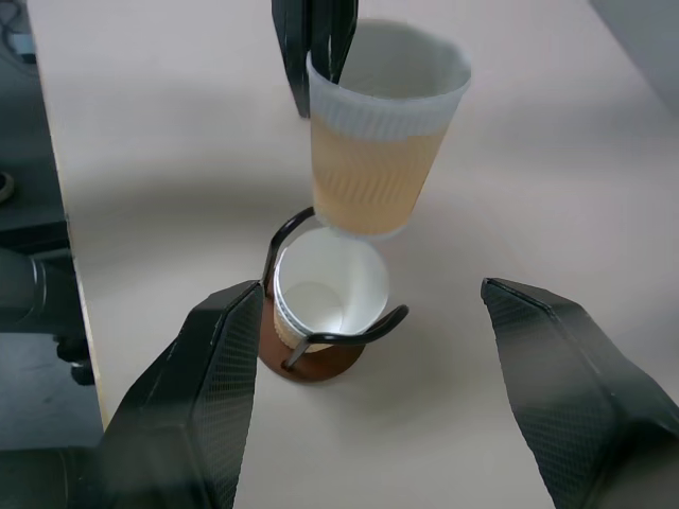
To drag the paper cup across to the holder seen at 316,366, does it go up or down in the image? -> down
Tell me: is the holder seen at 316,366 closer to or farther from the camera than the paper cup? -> farther
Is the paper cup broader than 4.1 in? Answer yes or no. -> No.
